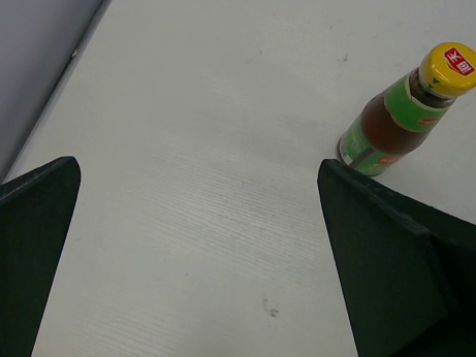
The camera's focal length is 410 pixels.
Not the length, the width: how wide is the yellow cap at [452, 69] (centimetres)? approximately 3.3 centimetres
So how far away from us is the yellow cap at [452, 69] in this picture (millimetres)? approximately 230 millimetres
